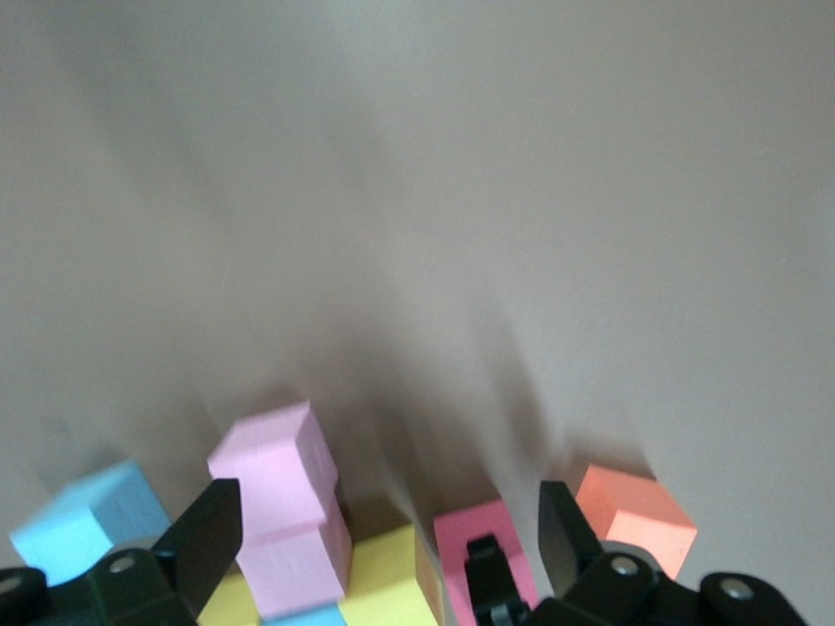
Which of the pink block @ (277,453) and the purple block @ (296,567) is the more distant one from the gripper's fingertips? The purple block.
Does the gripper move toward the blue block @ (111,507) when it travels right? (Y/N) N.
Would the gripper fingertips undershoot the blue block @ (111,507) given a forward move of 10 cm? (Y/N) Y.
